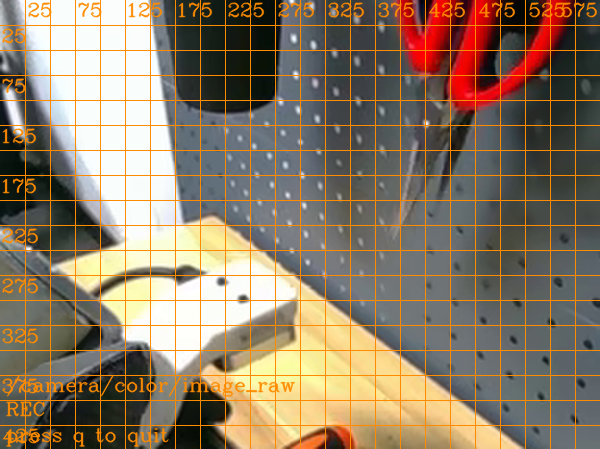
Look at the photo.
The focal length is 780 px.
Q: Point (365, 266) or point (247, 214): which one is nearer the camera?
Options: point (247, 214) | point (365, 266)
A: point (365, 266)
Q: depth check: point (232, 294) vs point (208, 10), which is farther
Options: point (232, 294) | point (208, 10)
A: point (208, 10)
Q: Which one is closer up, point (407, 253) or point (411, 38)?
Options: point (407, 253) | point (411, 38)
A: point (411, 38)
